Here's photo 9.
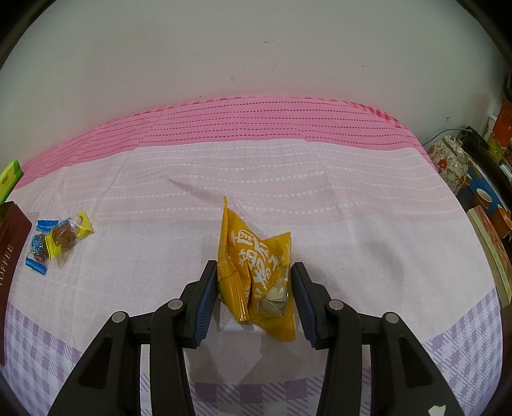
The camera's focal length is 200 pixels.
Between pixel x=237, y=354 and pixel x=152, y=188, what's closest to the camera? The closer one is pixel x=237, y=354.
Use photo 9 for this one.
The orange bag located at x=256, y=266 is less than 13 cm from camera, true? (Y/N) Y
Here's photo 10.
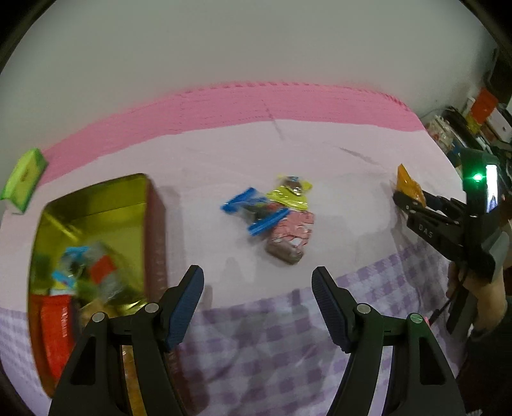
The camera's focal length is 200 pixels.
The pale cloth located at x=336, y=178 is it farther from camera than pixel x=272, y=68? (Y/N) N
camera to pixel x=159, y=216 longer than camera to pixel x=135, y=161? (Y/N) N
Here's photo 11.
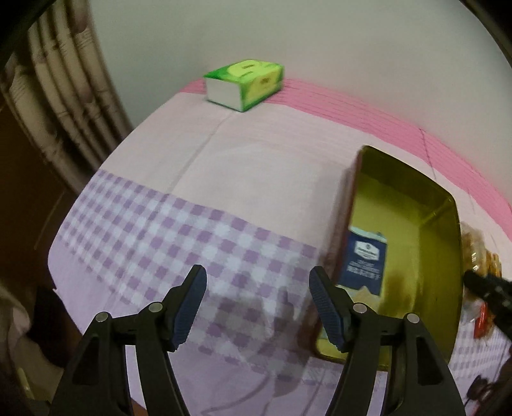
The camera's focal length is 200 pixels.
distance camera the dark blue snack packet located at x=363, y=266 Estimated at 16.7 cm.
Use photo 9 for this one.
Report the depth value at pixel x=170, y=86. Pixel x=170, y=86 sits about 28.2 cm away.
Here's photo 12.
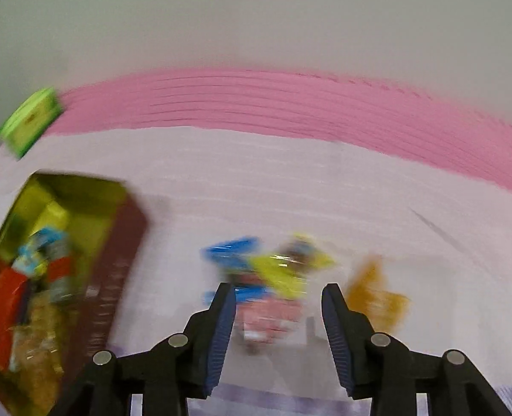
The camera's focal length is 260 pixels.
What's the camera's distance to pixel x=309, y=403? About 14.2 cm from the camera.
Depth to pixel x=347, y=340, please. Pixel x=347, y=340 sits about 7.4 cm away.
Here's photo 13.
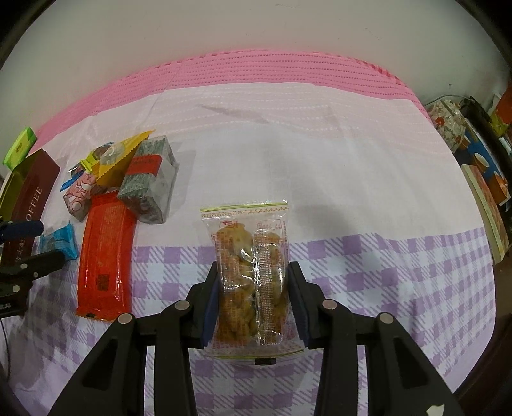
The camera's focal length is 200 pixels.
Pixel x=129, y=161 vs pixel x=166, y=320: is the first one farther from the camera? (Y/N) Y
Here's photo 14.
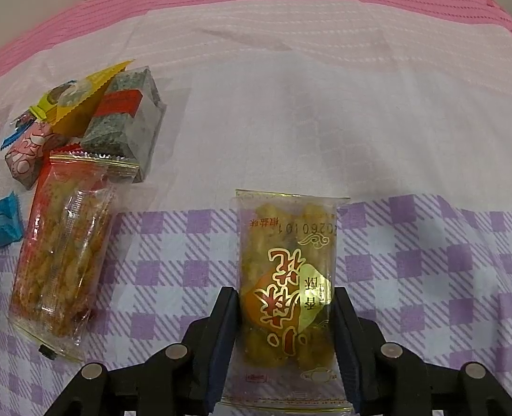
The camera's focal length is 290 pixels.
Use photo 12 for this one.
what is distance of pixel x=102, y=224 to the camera 23.7 cm or so.
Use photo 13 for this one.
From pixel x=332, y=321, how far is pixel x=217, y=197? They're about 11.9 cm apart.
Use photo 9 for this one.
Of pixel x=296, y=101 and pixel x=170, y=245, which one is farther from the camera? It would be pixel x=296, y=101.
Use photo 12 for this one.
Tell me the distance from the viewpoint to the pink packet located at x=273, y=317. Approximately 15.9 cm.
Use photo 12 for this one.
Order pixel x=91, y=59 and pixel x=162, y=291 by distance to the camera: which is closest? Going with pixel x=162, y=291.
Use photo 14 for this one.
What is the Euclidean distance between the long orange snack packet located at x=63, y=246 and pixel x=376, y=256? I'd say 14.7 cm.
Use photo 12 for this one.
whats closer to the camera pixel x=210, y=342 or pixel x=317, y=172 It's pixel x=210, y=342.
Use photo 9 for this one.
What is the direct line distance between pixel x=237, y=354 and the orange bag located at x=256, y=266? My estimate is 5.6 cm.
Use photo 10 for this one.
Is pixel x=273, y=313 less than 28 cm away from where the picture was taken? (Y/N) Y
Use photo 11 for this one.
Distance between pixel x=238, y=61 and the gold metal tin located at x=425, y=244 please Around 55.3 cm.
